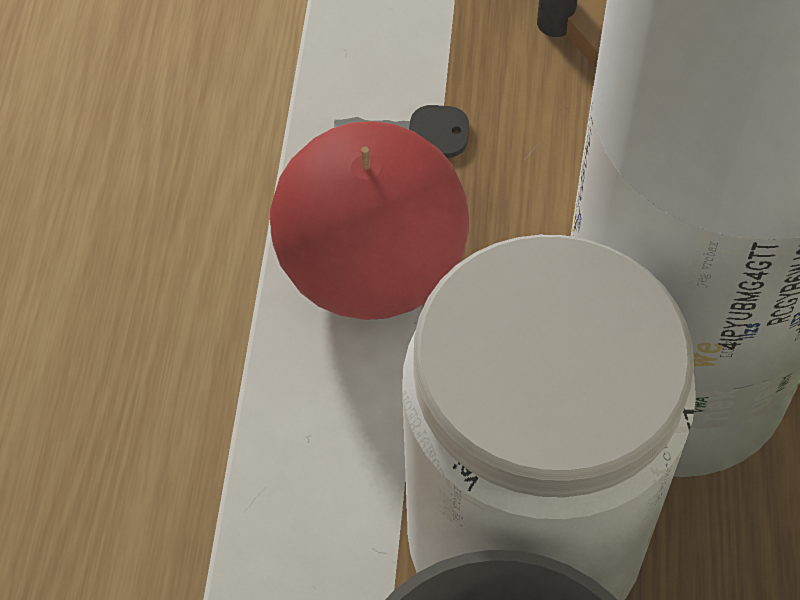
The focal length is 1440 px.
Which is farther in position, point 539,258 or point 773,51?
point 539,258

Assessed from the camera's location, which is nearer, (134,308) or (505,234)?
(505,234)

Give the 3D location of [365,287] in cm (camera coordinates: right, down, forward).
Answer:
(-1.2, -0.4, 50.5)

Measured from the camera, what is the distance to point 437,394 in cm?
38.0

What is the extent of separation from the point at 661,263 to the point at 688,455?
0.116 m

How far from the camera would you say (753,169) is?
356 millimetres

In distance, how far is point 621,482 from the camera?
38.3 cm

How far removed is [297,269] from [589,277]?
146mm

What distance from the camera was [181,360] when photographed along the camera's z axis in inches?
50.09

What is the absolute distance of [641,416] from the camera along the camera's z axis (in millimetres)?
375

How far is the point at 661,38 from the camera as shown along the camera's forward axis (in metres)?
0.339

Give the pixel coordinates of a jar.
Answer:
(545, 408)

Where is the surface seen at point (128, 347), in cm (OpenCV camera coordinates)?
(-24.2, 4.2, 128.0)

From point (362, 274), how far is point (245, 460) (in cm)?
8.2

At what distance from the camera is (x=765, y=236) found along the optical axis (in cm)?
37.9

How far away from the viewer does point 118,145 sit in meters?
1.395

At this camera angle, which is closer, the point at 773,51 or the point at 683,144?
the point at 773,51

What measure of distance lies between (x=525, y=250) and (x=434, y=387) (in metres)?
0.050
